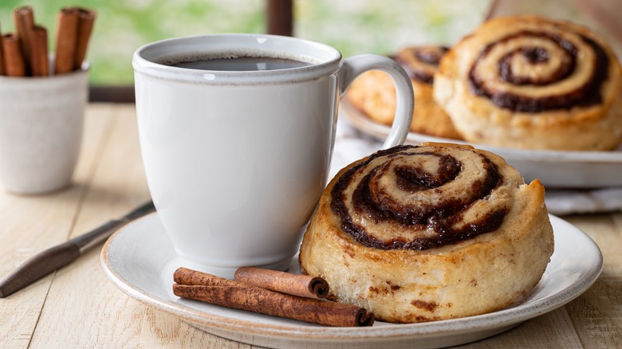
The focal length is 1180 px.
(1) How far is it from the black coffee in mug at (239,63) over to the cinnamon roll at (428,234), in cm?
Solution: 12.6
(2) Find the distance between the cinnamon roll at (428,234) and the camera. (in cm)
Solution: 46.7
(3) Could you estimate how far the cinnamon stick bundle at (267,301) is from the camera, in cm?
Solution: 47.6
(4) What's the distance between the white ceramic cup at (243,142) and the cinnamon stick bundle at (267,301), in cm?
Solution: 6.6
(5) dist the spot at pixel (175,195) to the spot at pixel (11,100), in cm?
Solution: 20.3
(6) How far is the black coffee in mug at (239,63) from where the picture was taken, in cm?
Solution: 53.2
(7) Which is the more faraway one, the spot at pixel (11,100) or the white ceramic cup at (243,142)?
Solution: spot at pixel (11,100)
